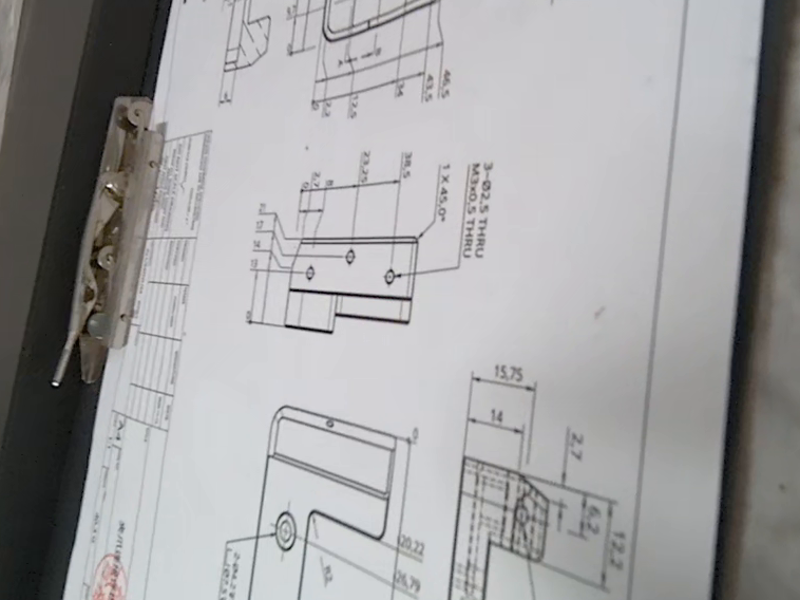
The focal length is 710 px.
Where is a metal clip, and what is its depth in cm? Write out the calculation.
Location: (124, 194)
Edge pixels: (85, 382), (144, 97)
Span in pixels = √((144 − 85)² + (382 − 97)²) = 291 px
Physical span ≈ 10.2 cm
Distance from the camera = focal length × physical span ÷ span in pixels = 710 × 10.2 ÷ 291 = 24.9 cm
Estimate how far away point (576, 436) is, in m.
0.116
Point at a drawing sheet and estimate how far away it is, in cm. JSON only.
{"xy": [398, 511], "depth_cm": 14.3}
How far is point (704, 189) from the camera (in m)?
0.106
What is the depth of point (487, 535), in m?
0.126
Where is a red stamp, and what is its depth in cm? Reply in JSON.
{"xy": [110, 582], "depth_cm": 23.5}
